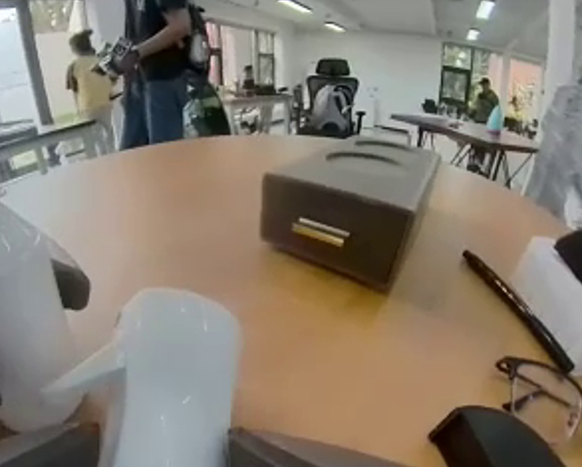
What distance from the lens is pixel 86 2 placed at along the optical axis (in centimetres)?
399.1

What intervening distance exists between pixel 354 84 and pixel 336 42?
6.421m

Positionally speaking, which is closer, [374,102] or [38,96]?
[38,96]

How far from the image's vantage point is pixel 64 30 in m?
3.976

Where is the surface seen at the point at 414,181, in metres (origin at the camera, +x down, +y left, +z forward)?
(-0.054, -0.130, 0.334)

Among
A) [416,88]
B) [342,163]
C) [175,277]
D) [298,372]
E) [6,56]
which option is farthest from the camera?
[416,88]

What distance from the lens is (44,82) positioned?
3914mm

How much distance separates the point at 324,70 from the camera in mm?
4080

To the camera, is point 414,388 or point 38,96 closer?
point 414,388

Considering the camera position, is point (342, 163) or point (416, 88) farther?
point (416, 88)

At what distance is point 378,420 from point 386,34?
10.481 m

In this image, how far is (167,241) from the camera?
0.337 m

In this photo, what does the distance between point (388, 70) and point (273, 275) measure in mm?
10255

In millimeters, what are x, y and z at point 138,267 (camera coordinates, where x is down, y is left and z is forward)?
(34, 157, 283)

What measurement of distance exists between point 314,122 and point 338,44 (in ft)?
22.422

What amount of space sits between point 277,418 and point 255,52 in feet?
31.944

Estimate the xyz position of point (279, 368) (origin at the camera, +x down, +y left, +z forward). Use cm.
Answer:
(9.3, 0.4, 20.1)

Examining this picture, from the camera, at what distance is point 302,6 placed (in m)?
6.897

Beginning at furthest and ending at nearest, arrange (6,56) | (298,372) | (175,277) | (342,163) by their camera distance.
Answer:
(6,56) → (342,163) → (175,277) → (298,372)

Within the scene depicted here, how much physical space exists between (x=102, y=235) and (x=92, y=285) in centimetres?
11.3

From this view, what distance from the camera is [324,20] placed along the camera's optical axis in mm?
8071

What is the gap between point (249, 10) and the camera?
304.09 inches

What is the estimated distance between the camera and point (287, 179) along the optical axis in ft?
0.993
